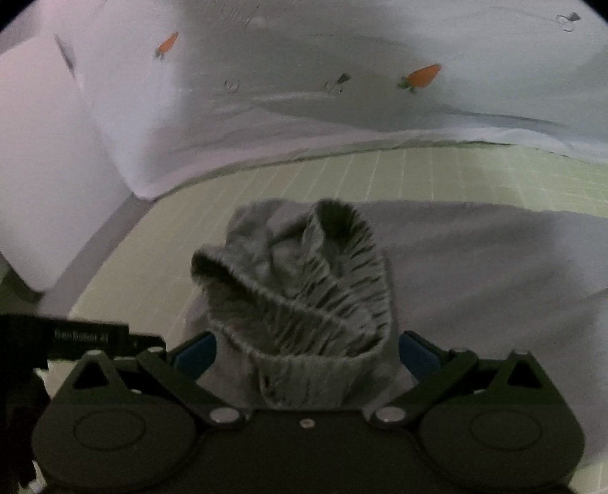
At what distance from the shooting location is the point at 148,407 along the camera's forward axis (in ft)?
0.170

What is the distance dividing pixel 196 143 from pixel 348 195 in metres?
0.361

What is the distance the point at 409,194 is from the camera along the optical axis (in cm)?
27.1

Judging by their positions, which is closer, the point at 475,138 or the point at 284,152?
the point at 475,138

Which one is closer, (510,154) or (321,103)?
(510,154)

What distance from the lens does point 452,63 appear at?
0.938 ft

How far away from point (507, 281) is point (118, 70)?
724 mm

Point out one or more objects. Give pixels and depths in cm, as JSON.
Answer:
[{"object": "grey garment", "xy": [475, 266], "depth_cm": 19.0}]

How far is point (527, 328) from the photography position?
14.4 cm

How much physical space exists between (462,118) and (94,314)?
567 mm

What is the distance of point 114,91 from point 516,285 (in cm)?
73.3

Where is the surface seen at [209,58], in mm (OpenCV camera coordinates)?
(-185, -366, 381)

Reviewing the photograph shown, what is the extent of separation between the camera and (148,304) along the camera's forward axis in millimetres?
250

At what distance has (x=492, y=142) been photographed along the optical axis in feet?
1.040

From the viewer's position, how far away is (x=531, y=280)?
0.167 m

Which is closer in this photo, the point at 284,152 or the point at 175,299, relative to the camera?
the point at 175,299

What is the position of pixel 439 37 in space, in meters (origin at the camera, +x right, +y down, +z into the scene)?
(0.170, -0.307, 0.262)

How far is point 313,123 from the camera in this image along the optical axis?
0.430 meters
